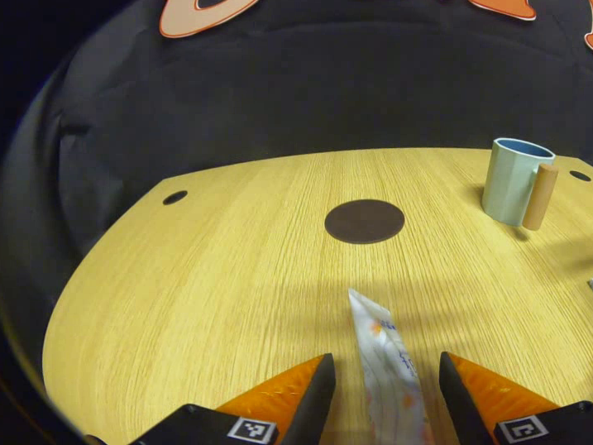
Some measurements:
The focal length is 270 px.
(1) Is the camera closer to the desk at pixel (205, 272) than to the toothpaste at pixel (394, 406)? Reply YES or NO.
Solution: NO
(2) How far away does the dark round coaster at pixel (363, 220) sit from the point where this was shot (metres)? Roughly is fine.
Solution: 0.32 metres
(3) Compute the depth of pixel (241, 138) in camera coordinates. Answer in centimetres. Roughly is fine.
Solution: 56 centimetres
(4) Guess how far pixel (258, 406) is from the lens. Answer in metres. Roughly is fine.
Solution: 0.09 metres
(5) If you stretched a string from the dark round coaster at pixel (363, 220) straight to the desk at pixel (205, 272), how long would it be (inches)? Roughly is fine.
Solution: 8 inches
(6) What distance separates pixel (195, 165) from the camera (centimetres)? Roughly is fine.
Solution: 62 centimetres
